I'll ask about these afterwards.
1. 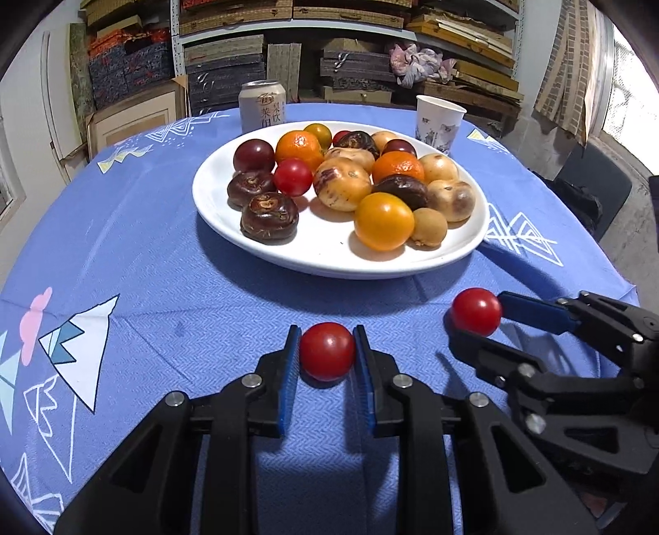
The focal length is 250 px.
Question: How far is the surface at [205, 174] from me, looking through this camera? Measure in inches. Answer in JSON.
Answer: {"result_in": 7}

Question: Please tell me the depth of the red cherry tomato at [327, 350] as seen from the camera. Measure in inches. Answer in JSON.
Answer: {"result_in": 4}

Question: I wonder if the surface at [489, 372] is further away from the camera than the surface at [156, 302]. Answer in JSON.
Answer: {"result": false}

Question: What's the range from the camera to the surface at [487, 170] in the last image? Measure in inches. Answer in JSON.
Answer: {"result_in": 12}

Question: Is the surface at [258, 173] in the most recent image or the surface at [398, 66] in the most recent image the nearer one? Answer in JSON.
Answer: {"result": "surface at [258, 173] in the most recent image"}

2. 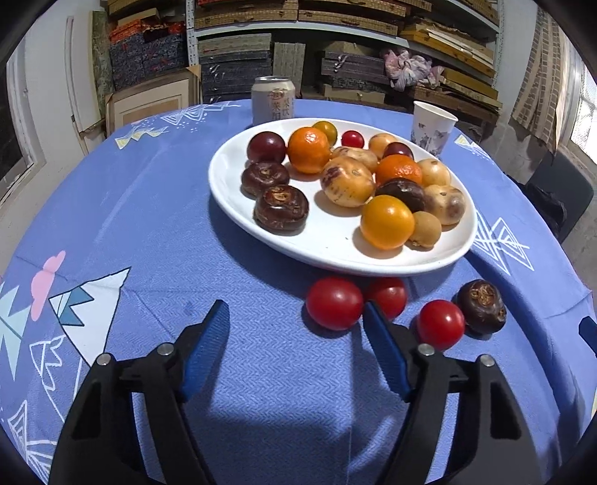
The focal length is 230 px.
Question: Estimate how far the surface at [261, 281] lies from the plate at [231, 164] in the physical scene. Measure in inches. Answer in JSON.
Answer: {"result_in": 5}

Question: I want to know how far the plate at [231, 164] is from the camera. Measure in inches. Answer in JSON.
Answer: {"result_in": 8}

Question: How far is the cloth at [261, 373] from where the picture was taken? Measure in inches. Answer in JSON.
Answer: {"result_in": 4}

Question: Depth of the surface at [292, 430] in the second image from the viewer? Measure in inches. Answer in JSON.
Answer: {"result_in": 4}

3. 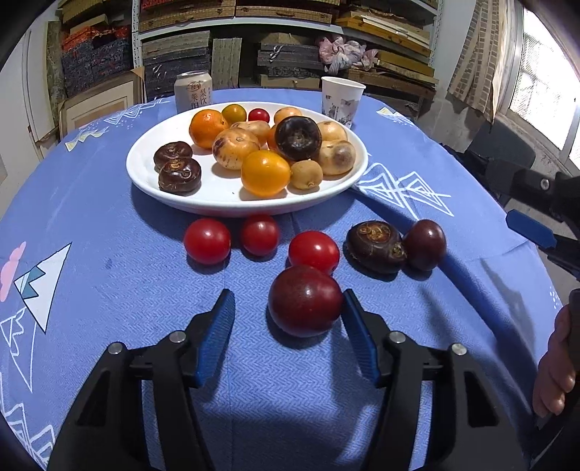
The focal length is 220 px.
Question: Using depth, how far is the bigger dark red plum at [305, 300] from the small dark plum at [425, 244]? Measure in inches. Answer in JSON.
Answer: {"result_in": 4}

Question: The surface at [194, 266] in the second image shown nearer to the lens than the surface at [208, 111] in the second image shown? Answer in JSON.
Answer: {"result": true}

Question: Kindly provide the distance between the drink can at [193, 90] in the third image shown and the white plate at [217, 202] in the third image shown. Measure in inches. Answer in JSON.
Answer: {"result_in": 11}

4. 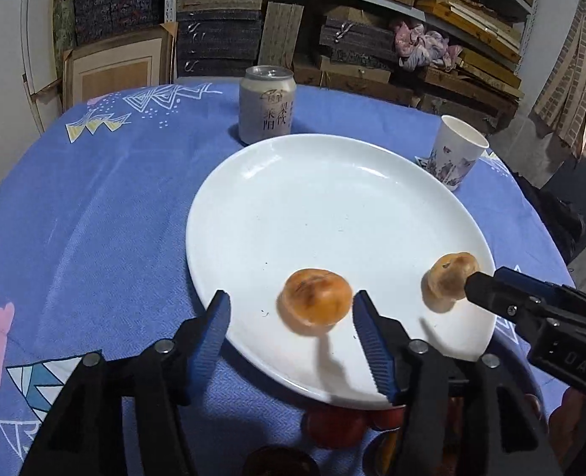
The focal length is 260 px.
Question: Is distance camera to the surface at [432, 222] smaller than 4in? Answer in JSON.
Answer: {"result": false}

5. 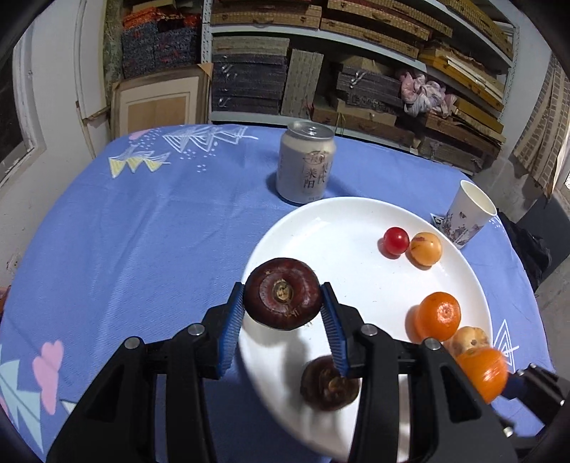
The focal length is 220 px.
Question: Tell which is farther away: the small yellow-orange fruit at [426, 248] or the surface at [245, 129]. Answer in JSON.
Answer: {"result": "surface at [245, 129]"}

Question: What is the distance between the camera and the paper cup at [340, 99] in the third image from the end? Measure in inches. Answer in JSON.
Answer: {"result_in": 11}

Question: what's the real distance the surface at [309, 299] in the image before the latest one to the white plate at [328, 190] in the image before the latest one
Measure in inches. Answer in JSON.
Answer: {"result_in": 5}

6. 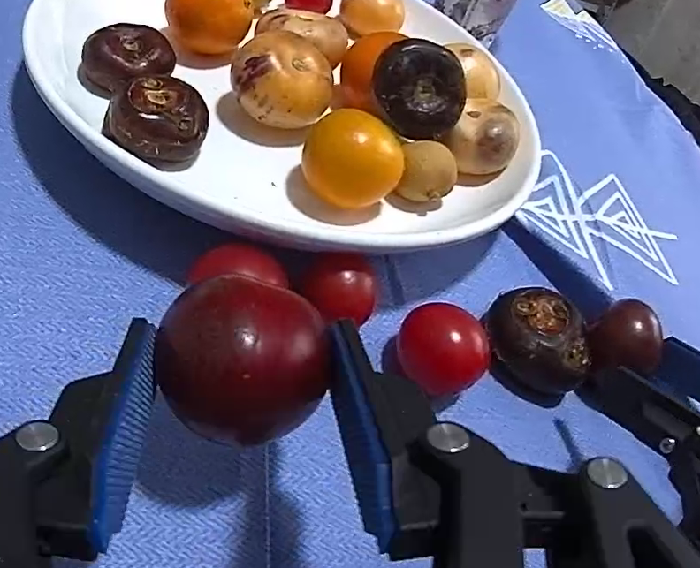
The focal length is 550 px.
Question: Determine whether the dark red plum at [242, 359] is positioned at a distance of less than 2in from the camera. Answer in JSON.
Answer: {"result": false}

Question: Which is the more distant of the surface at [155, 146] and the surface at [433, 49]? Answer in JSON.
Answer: {"result": "surface at [433, 49]"}

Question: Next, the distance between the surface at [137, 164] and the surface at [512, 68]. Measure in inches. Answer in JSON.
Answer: {"result_in": 13}

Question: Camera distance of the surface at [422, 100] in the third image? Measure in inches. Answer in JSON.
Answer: {"result_in": 48}

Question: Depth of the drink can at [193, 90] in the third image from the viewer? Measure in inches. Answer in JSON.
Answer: {"result_in": 11}

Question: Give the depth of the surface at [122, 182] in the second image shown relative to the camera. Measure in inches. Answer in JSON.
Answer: {"result_in": 9}

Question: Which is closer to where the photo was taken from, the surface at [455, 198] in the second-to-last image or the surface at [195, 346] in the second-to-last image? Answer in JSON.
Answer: {"result": "surface at [195, 346] in the second-to-last image"}

